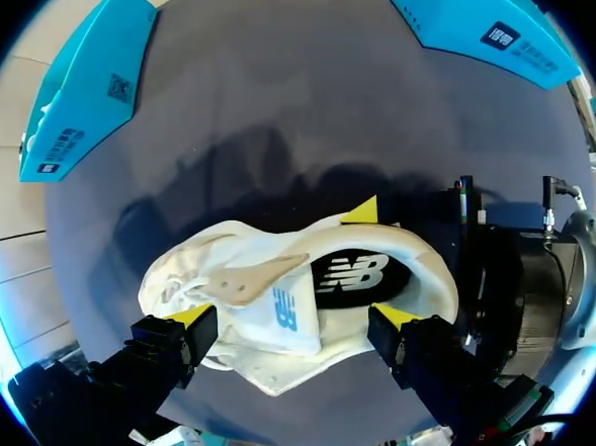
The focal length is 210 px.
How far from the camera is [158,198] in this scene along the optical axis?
0.221 meters

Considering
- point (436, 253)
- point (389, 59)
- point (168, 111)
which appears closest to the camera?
point (436, 253)

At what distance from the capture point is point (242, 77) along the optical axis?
196 millimetres

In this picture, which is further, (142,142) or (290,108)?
(142,142)

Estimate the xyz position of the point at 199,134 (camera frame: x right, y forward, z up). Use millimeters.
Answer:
(-109, 207, 100)

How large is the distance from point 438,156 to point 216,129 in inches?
9.33

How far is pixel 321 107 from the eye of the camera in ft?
0.622

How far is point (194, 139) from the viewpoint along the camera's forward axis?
0.684 feet

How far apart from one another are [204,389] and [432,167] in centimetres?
44.5

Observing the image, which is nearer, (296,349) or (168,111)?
(296,349)

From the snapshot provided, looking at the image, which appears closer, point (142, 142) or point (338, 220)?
point (338, 220)

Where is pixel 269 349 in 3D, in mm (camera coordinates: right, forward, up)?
(-18, 118, -80)

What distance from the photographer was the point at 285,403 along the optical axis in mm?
229

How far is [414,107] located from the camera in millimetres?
177

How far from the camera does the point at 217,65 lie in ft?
0.647

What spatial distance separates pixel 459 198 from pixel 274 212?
15.9 cm

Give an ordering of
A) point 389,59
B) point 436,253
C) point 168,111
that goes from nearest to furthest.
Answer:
point 436,253 → point 389,59 → point 168,111

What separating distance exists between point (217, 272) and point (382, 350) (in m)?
0.104

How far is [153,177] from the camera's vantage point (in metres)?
0.220

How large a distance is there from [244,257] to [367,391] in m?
0.257

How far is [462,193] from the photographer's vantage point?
4.04 inches

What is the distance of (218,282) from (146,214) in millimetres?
192

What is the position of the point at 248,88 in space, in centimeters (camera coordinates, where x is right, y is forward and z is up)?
(-5.3, 19.6, 14.7)
